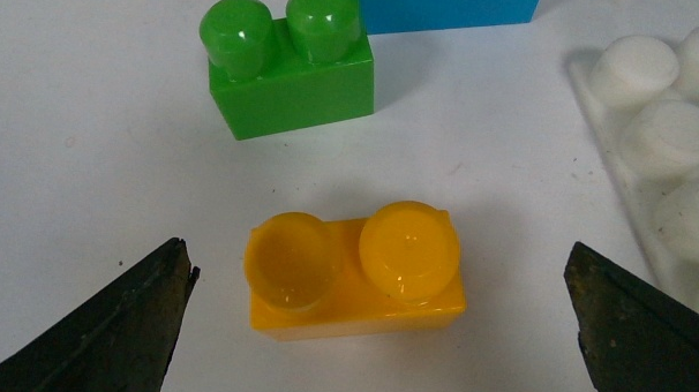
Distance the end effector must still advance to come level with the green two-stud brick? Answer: 0.087 metres
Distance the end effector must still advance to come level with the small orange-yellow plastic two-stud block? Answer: 0.010 metres
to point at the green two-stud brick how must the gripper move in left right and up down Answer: 0.021 metres to the left; 0.014 metres up
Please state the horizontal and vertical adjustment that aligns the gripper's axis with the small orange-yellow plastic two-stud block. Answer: 0.004 metres to the right; 0.014 metres down
